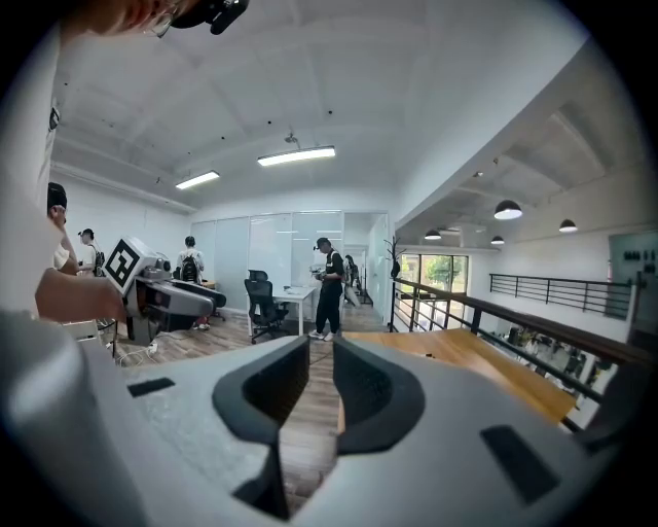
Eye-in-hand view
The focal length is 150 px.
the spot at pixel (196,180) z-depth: 2.39 m
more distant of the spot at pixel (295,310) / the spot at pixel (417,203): The spot at pixel (295,310)
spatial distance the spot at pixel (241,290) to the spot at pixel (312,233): 2.20 m
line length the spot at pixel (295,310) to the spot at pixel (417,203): 2.92 m
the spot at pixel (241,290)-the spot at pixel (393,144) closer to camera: The spot at pixel (393,144)
